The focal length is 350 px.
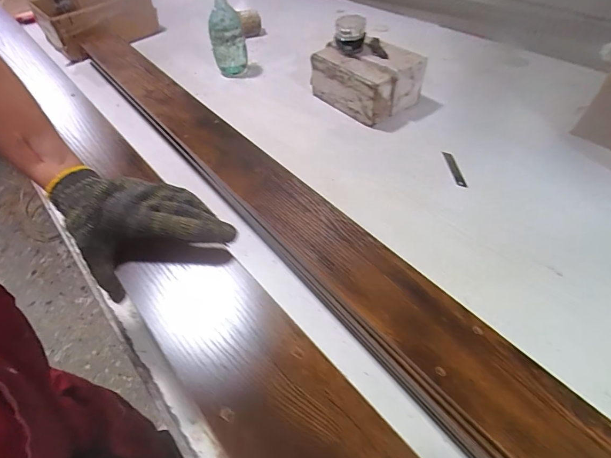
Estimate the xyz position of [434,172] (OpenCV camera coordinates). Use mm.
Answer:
(246, -109, 672)

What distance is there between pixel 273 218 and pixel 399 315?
0.229 metres

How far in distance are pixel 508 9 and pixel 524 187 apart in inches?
25.93

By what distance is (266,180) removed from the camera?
575mm

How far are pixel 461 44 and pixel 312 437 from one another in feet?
3.676

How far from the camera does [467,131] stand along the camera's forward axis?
73.1 centimetres

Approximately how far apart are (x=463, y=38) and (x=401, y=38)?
17.4 centimetres

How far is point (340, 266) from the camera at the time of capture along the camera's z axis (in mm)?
465

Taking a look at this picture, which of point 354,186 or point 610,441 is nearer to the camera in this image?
point 610,441

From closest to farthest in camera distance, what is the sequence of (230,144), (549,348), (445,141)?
(549,348) < (230,144) < (445,141)

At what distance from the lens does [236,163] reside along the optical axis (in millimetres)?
607

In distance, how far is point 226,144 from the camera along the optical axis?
0.644 metres

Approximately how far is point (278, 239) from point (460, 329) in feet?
0.863

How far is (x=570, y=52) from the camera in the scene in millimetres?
1028

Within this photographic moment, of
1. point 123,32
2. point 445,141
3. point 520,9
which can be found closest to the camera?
point 445,141

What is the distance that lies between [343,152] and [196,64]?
59.7cm

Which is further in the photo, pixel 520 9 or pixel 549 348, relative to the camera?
pixel 520 9

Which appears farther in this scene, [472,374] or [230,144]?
[230,144]

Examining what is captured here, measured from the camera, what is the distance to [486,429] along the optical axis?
34.0 centimetres

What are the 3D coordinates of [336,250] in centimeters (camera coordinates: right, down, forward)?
(4.3, 3.0, 48.0)

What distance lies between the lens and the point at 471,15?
3.291ft

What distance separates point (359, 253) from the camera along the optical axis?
47.6 cm

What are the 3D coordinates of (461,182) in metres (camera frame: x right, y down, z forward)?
(0.286, -0.086, 0.647)
